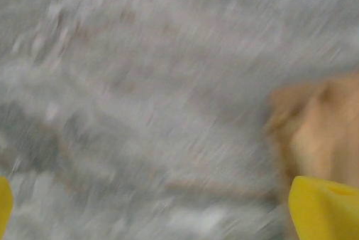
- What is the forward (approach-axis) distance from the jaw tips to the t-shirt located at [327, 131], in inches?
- 3 inches.
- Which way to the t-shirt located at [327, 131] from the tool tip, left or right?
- Right.
